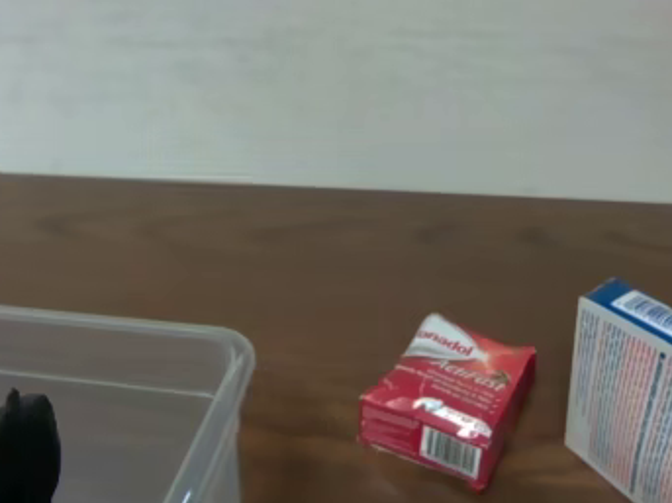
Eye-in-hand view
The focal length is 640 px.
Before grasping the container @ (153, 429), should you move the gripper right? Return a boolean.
false
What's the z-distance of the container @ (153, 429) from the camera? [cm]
around 34.6 centimeters
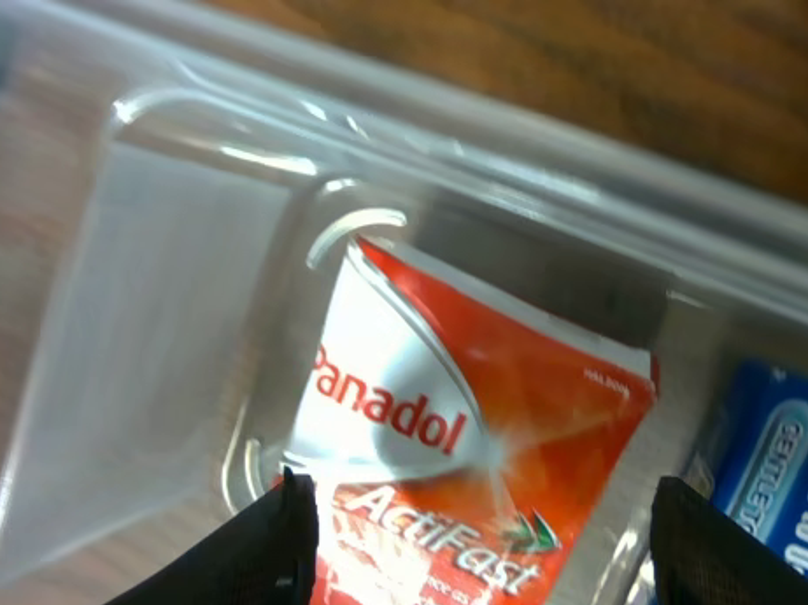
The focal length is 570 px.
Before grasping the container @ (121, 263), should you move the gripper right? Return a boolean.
false
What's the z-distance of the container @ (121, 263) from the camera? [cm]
around 11.4 centimeters
